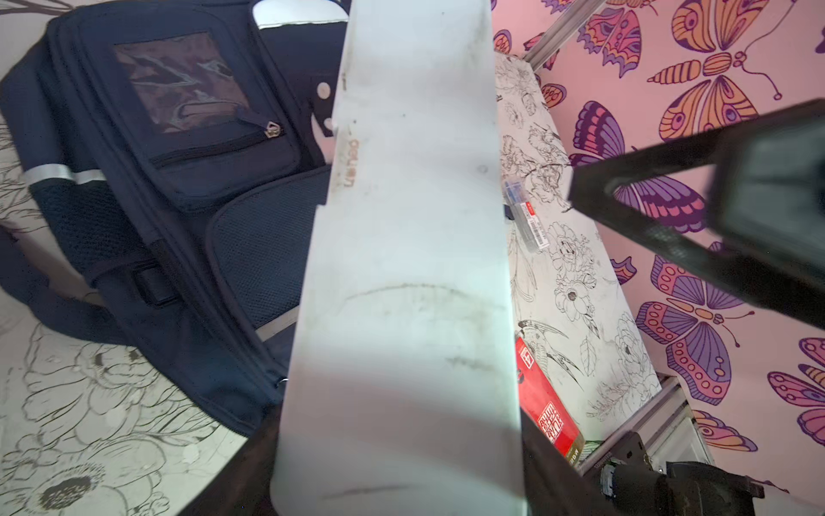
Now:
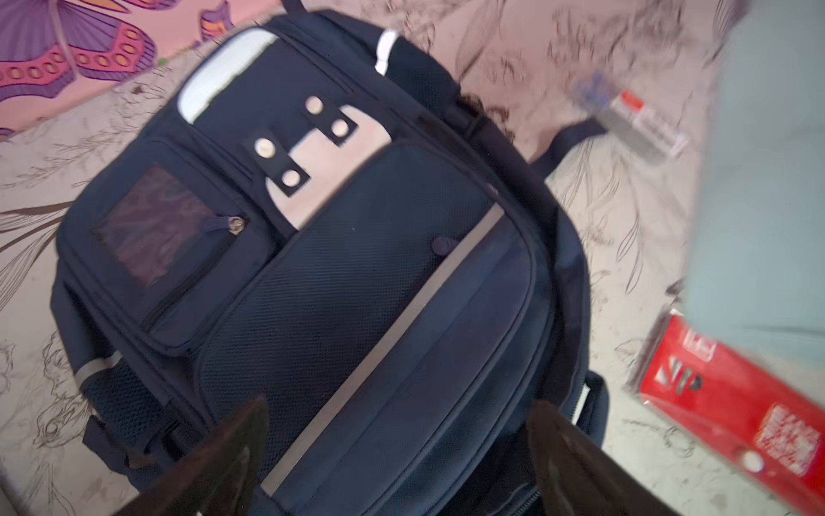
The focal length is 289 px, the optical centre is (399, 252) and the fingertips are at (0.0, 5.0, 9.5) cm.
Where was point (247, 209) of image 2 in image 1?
[285, 124]
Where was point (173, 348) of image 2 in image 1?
[183, 196]
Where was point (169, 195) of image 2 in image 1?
[211, 68]
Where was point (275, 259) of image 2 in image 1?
[303, 174]
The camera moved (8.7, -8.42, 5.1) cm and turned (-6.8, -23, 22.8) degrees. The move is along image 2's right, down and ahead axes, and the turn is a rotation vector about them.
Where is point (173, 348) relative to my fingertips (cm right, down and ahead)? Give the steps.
Match in image 1: (183, 196)
Lens distortion: small
With the camera's turn undone = (183, 196) rotated by (6.8, 23, -22.8) degrees = (315, 227)
Disparity in x = 315 − 173 = 142 px
Pixels from centre = 315 − 399 = -84 px
Depth = (focal length × move right − pixels from centre × move ahead) / disparity = (289 × 8.7 − (-84) × 5.1) / 142 = (2514.3 − (-428.4)) / 142 = 2942.7 / 142 = 20.7 cm
Right of the camera ≈ -16.2 cm
Down from the camera ≈ 6.5 cm
From the fingertips = (right, down, depth) − fingertips = (-16.2, 6.5, 20.7) − (0.0, 5.0, 9.5) = (-16.2, 1.5, 11.2) cm
Between the fingers? no
